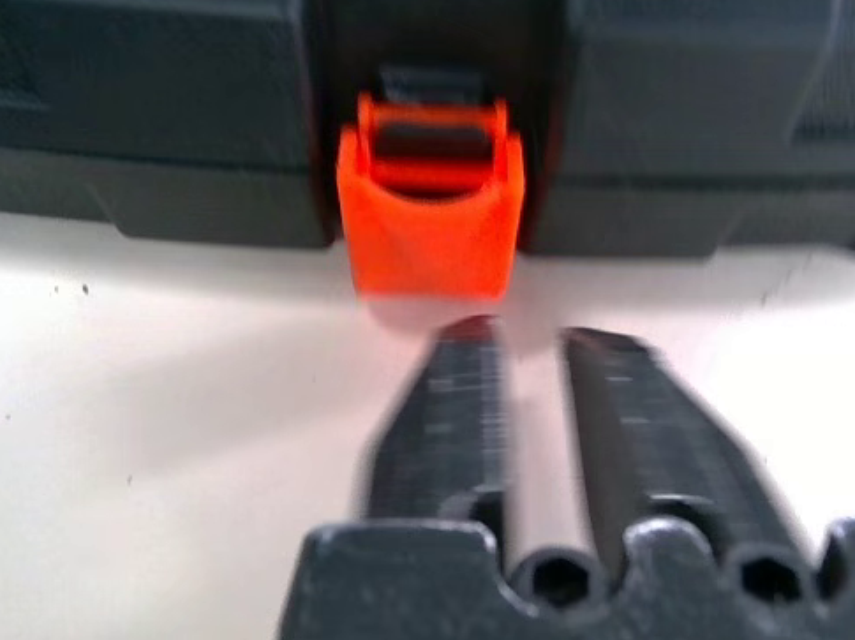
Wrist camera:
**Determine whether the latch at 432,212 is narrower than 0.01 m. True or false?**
False.

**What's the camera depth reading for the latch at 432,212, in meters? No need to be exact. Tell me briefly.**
In this image, the depth of the latch at 432,212 is roughly 0.10 m.

